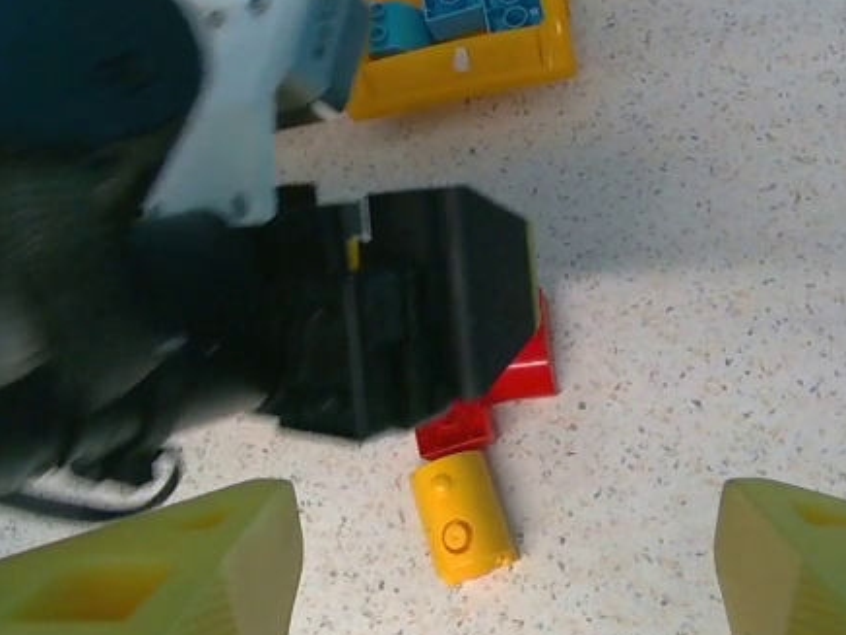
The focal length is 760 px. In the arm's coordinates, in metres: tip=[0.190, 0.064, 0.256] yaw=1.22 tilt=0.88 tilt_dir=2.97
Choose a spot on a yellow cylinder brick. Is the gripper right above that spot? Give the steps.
Yellow cylinder brick: pixel (460, 521)
Where the gripper would land: (636, 546)
Offset right in the picture ≈ -0.068 m
Offset up in the picture ≈ 0.010 m
Picture right, in the arm's axes = (cos(yaw), sin(yaw)) = (cos(1.22), sin(1.22)) = (0.344, 0.939)
Picture up, in the arm's axes = (-sin(yaw), cos(yaw)) = (-0.939, 0.344)
Move = offset right × picture right + offset up × picture up = -0.068 × (0.344, 0.939) + 0.010 × (-0.939, 0.344) = (-0.033, -0.060) m
Target = tip + move = (0.190, 0.064) + (-0.033, -0.060) = (0.157, 0.004) m
Distance to move = √((-0.033)² + (-0.060)²) = 0.068 m
Lined up (within 0.02 m)? 0.068 ≥ 0.02, so no
